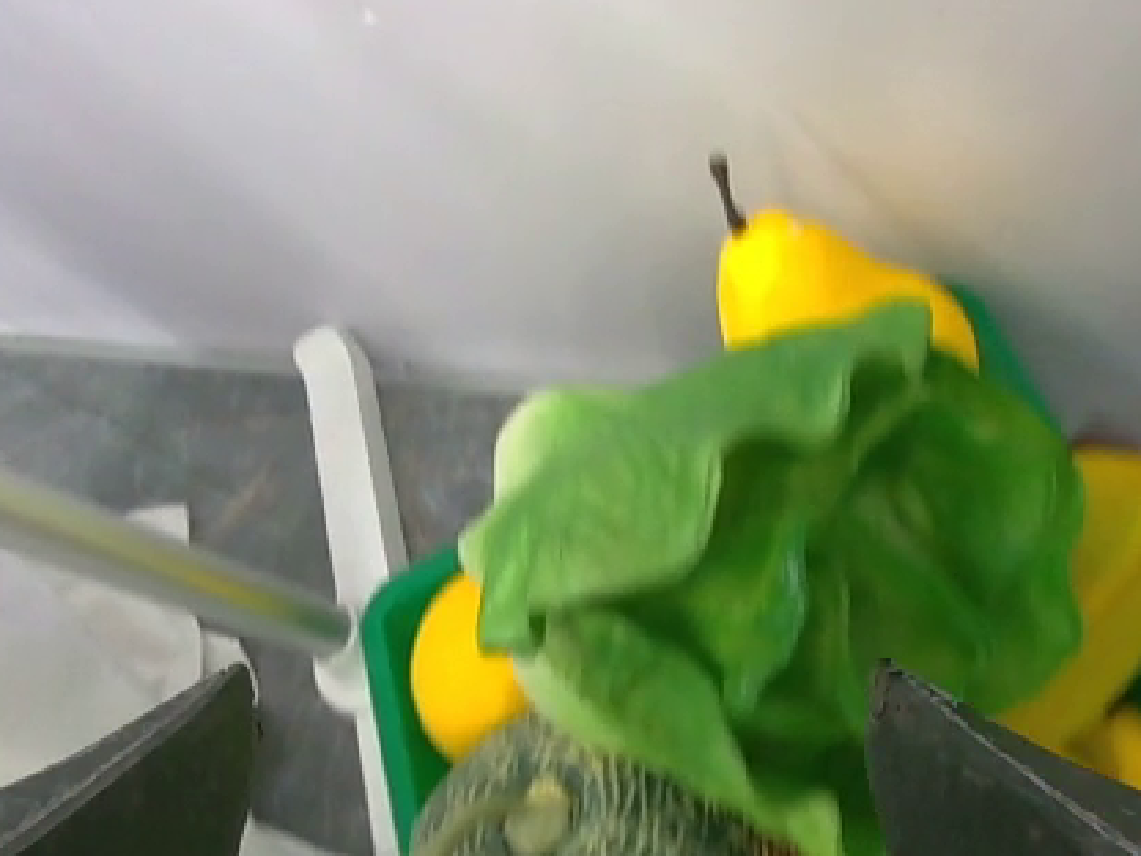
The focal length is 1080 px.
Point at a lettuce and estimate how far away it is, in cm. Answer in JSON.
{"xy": [703, 550], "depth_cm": 18.9}
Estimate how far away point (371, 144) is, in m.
0.375
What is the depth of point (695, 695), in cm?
20.5
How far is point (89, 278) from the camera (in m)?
0.608
